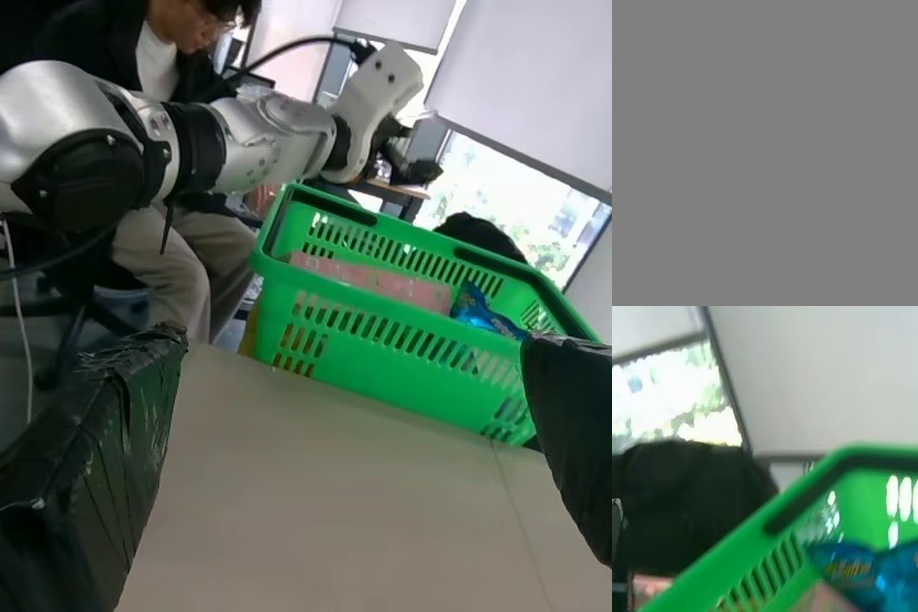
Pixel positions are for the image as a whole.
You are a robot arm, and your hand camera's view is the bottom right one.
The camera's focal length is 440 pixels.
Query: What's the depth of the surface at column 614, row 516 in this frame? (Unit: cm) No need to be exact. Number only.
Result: 10
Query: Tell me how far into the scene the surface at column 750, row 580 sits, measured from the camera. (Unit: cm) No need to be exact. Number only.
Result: 34
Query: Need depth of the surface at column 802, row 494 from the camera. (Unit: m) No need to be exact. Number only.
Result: 0.38
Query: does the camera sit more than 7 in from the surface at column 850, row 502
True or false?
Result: True.
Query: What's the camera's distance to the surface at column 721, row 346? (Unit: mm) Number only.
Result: 1053
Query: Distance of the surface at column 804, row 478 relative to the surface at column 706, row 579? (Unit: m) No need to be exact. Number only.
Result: 0.13
